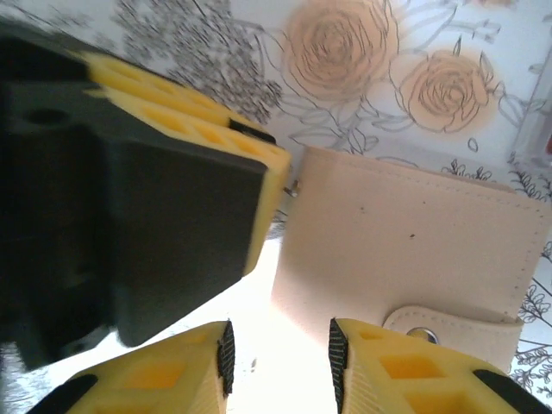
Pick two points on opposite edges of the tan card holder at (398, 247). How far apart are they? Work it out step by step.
Physical size ~ 8.1 cm
Edge pixels: (276, 276), (521, 326)
Size in pixels = sqrt((521 - 276)**2 + (326 - 276)**2) = 250 px
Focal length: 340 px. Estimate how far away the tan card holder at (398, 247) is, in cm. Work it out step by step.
Depth = focal length * physical size / size in pixels = 340 * 8.1 / 250 = 11.0 cm
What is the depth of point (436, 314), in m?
0.106
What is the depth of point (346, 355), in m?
0.078
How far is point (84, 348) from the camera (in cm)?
8.2
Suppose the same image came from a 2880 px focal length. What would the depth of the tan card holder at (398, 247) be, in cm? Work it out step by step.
Depth = focal length * physical size / size in pixels = 2880 * 8.1 / 250 = 93.3 cm
